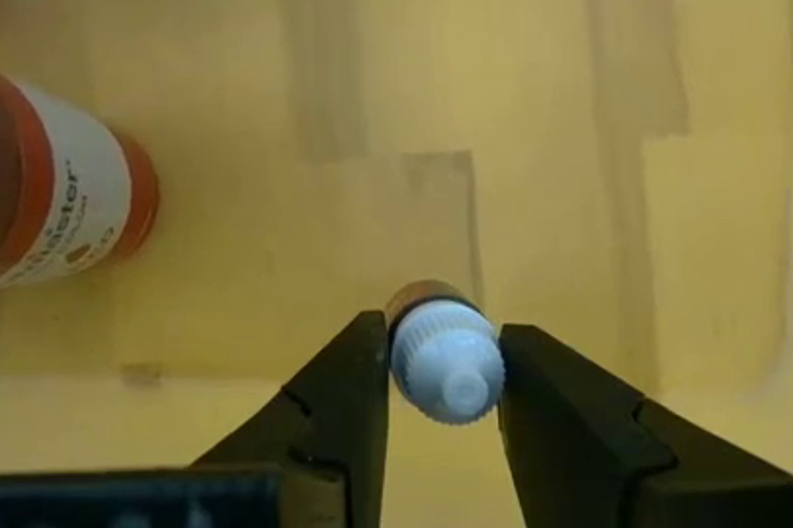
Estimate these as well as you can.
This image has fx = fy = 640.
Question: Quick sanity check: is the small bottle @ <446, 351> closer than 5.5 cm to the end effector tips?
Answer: yep

